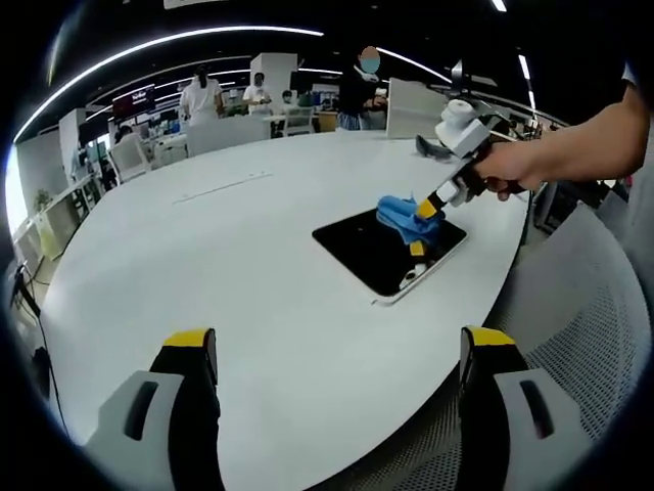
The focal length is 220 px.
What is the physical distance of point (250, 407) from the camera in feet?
0.47

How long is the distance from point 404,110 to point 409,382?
1.31 m

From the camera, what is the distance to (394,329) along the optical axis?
8.50 inches

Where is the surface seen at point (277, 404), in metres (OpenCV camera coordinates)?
(-0.052, 0.140, 0.149)

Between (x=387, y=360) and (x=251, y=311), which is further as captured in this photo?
(x=251, y=311)

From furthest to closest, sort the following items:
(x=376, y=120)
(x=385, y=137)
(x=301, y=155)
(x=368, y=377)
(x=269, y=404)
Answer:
(x=376, y=120), (x=385, y=137), (x=301, y=155), (x=368, y=377), (x=269, y=404)

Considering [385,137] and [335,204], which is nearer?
[335,204]

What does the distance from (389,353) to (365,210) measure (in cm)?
28.3

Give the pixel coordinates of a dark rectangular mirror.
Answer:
(358, 246)

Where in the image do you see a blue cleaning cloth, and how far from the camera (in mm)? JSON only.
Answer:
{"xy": [406, 216], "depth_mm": 357}

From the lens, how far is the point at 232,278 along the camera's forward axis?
268 mm

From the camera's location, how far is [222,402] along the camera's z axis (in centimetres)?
14.1

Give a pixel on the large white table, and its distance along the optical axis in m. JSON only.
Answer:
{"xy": [225, 256], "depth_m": 0.305}

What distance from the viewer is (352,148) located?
2.798ft

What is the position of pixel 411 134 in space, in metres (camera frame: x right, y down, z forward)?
(0.474, -0.703, 1.174)

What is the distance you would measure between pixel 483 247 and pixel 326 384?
0.35 metres

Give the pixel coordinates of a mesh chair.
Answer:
(603,327)

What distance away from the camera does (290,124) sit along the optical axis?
286.7cm

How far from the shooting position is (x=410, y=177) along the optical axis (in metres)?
0.59

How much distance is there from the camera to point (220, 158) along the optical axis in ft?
2.73

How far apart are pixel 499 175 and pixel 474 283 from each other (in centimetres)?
15.8
